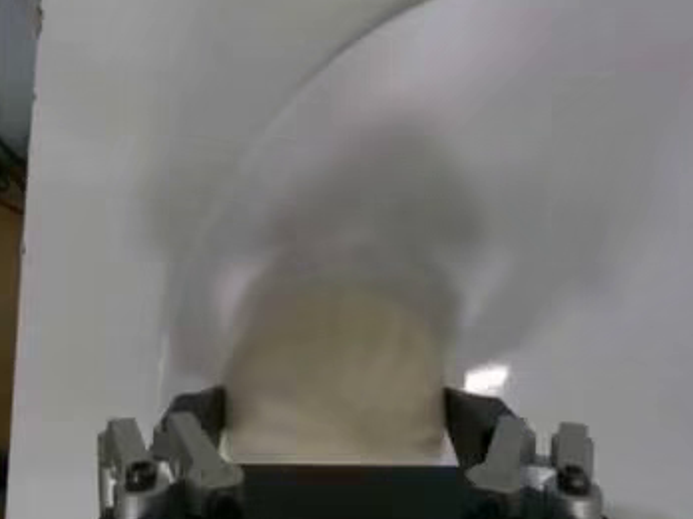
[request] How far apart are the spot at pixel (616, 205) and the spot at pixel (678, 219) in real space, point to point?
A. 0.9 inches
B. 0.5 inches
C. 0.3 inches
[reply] A
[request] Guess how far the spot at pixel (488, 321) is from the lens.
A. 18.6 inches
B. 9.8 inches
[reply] B
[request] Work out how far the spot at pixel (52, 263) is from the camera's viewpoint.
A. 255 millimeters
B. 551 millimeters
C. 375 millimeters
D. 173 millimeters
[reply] A
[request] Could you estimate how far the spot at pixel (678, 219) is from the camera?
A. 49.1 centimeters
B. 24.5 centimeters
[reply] B
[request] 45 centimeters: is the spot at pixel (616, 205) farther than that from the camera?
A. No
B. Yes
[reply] A
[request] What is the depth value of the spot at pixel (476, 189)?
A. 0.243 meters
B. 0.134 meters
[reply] A
